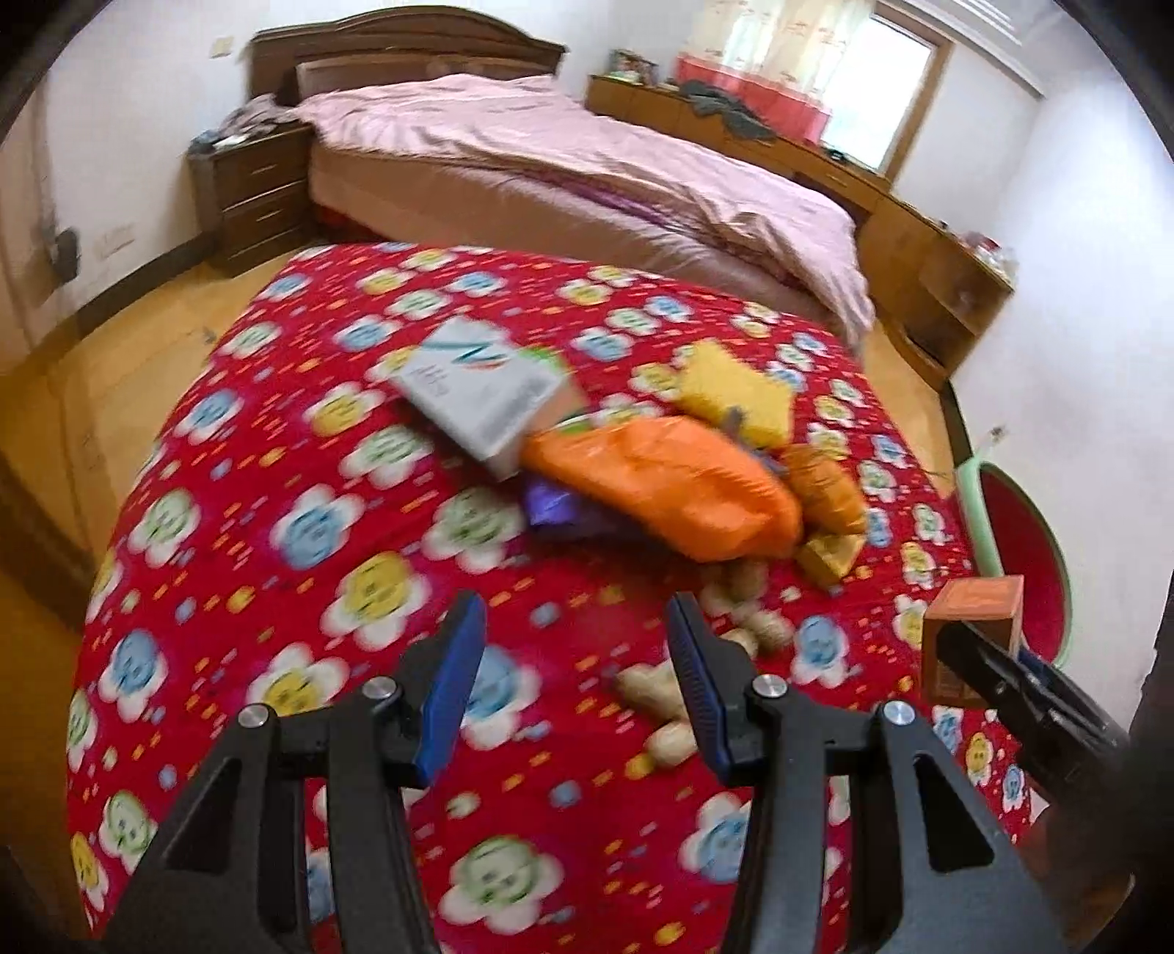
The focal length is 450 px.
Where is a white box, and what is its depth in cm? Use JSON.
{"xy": [481, 390], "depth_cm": 20.0}
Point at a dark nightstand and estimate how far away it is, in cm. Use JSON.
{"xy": [250, 191], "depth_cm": 99.4}
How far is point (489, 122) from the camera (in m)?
1.121
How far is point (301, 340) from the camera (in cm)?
24.3
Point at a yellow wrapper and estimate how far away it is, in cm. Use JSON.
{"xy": [734, 390], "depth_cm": 27.9}
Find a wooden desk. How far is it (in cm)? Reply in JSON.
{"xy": [918, 243], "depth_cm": 190.2}
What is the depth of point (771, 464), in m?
0.243
